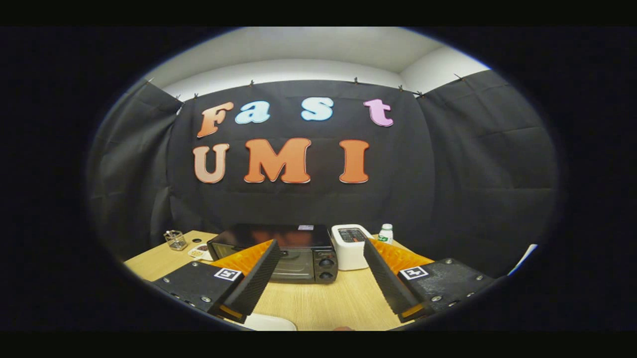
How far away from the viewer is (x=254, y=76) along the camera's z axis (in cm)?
94.2

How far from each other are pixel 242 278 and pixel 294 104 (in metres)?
0.977

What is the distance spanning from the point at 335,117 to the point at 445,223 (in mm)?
995

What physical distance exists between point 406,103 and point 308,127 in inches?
29.52

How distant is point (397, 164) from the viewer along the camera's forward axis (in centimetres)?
87.1

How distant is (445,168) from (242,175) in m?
1.195

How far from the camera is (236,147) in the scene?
2.598ft

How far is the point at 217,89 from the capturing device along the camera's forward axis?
2.949ft

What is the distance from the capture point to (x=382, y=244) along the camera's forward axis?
12.5 centimetres

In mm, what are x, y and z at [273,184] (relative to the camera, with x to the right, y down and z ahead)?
(-257, 15, 804)

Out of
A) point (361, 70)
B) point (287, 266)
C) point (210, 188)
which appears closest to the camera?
point (287, 266)

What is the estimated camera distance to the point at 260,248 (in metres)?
0.122

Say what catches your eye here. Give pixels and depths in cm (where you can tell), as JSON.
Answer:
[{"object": "smooth wooden table", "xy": [318, 301], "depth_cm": 31.6}, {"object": "shiny black toaster oven", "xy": [279, 251]}]

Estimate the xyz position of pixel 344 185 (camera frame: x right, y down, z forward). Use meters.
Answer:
(0.112, 0.018, 0.835)

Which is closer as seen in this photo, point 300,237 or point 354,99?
point 300,237

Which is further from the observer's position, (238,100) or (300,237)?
(238,100)

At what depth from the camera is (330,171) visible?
83.0cm

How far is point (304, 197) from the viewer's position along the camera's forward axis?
2.676 feet
